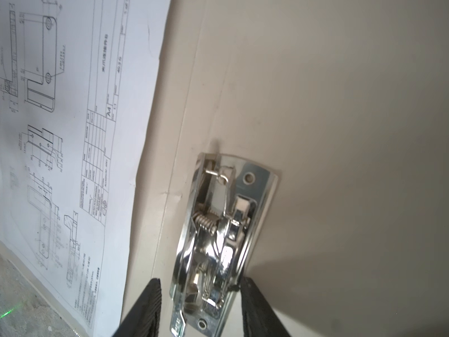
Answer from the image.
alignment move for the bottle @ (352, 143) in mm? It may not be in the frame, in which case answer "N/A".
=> N/A
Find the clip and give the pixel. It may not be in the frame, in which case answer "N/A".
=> (220, 239)
